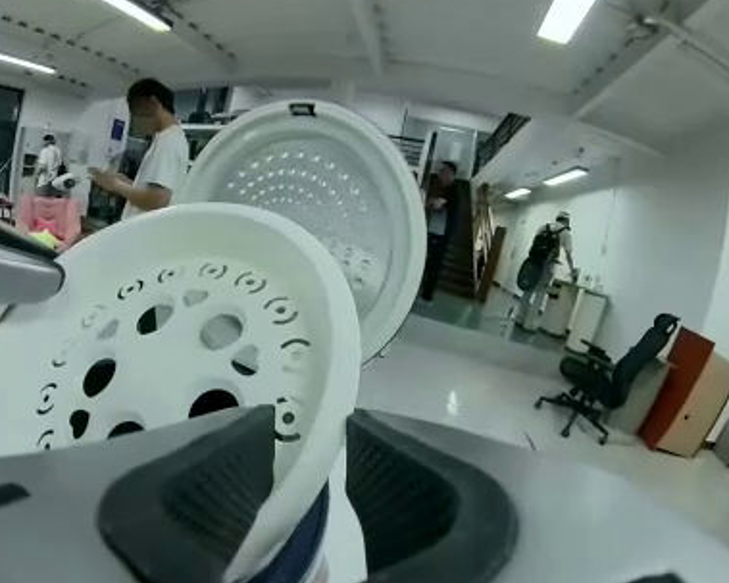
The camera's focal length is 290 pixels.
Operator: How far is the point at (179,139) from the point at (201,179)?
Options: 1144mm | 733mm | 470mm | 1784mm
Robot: 1144mm
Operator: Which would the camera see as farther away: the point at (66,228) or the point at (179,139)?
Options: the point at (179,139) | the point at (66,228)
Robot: the point at (66,228)
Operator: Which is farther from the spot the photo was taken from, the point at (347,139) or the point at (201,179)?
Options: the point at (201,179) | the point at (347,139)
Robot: the point at (201,179)
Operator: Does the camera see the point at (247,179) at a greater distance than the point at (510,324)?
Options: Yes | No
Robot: No
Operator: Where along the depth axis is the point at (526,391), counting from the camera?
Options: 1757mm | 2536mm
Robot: 2536mm
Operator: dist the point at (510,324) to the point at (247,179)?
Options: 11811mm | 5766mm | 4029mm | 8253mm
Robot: 4029mm
